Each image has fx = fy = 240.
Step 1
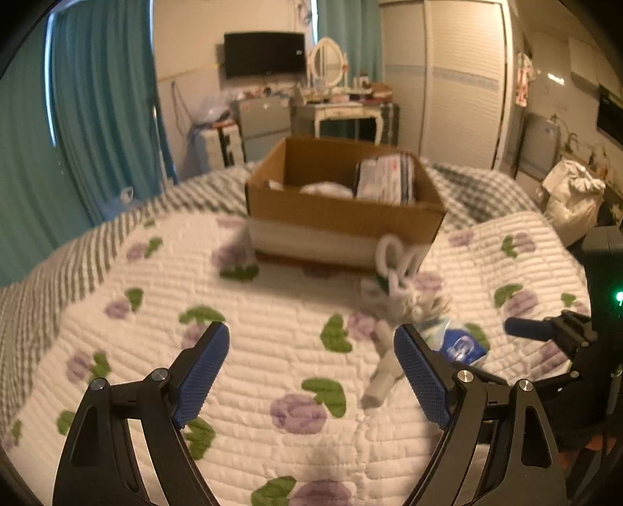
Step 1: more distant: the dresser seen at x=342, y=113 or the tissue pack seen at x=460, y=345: The dresser
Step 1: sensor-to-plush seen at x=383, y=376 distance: 19.1 cm
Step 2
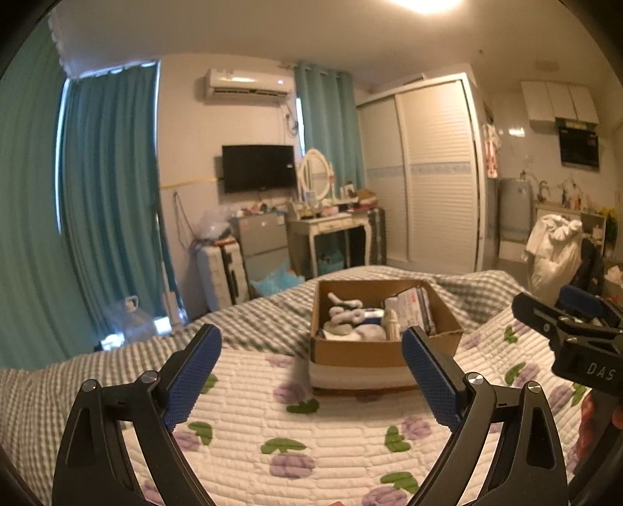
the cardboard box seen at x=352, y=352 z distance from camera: 27.6 cm
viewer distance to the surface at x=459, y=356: 35.0 cm
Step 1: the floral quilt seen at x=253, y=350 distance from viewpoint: 21.2 cm
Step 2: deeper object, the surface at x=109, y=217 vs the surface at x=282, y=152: The surface at x=282, y=152
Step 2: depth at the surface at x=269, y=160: 202.4 cm
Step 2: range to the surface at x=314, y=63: 205.1 cm
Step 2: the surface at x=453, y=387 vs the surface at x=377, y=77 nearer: The surface at x=453, y=387
